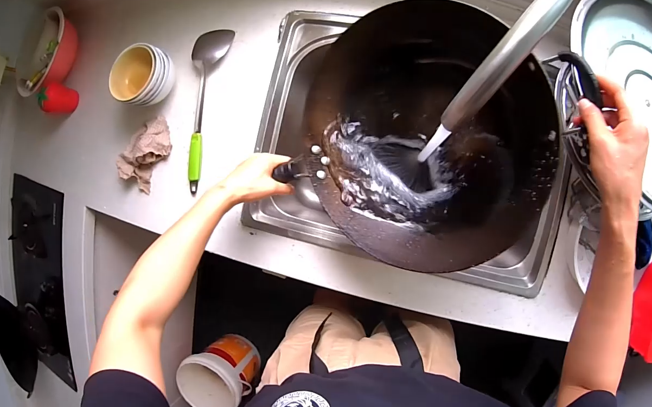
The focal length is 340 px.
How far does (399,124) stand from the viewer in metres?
0.483

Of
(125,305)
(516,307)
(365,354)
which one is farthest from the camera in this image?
(516,307)

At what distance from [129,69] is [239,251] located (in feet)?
1.464

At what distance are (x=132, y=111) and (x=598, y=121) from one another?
0.820 m

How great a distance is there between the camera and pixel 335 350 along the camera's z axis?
1.518ft

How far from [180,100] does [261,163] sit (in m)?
0.309

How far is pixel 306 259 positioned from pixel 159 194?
0.359 m

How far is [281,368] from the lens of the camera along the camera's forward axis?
0.491 meters

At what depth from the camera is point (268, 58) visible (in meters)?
0.593

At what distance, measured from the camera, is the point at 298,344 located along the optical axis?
21.37 inches

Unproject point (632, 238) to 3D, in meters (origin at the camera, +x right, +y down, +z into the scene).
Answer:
(0.277, 0.026, 0.204)

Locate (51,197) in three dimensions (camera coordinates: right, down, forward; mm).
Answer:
(-826, -34, 753)

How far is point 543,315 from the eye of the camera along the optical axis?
1.672 ft

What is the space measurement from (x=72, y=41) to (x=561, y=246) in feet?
4.074

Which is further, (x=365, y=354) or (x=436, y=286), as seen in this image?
(x=436, y=286)

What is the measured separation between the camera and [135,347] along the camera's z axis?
0.841ft

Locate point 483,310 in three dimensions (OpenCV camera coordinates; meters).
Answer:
(0.287, 0.191, 0.536)

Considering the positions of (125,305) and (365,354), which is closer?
(125,305)

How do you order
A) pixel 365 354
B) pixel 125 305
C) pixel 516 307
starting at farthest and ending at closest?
pixel 516 307 → pixel 365 354 → pixel 125 305

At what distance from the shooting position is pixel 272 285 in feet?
5.517

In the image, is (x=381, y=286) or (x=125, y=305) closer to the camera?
(x=125, y=305)

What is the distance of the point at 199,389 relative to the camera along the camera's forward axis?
123.2 cm

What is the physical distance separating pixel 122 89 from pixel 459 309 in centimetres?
78.0
